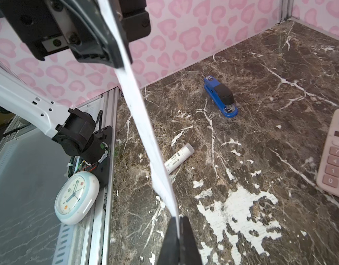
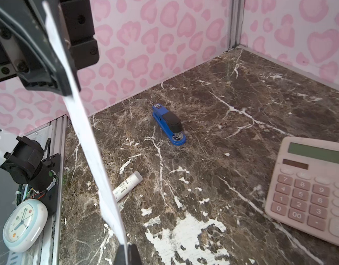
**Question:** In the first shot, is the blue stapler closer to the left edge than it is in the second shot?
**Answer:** no

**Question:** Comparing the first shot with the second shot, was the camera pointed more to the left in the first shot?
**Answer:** yes

